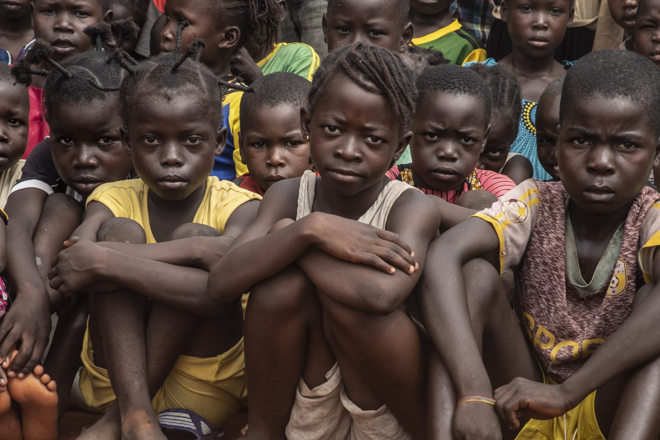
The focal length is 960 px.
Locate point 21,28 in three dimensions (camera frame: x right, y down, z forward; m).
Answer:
(-1.62, -1.01, 5.12)

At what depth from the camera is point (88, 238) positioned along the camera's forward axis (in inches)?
121

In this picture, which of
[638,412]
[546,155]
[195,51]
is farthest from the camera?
[546,155]

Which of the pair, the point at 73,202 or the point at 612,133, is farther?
the point at 73,202

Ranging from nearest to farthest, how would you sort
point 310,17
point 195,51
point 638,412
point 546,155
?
1. point 638,412
2. point 195,51
3. point 546,155
4. point 310,17

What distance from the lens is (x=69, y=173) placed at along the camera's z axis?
11.9 ft

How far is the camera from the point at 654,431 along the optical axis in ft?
8.00

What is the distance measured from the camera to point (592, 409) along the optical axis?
2704 millimetres

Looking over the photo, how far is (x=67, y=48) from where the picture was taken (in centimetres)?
467

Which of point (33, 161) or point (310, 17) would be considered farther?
point (310, 17)

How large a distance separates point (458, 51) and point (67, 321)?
2.72 metres

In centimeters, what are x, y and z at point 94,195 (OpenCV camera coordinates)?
(-81, -8, 333)

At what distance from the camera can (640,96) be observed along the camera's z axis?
275cm

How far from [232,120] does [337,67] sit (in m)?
1.40

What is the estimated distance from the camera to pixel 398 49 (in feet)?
15.4

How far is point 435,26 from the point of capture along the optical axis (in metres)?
5.24

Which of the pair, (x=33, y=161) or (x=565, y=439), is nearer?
(x=565, y=439)

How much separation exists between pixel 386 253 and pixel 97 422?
1169mm

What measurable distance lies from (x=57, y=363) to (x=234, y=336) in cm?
63

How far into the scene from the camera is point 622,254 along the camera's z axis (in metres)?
2.70

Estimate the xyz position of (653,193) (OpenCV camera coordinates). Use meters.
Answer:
(0.95, -0.08, 2.81)

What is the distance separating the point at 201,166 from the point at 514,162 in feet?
5.28

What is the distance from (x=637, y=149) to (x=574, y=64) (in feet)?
1.27
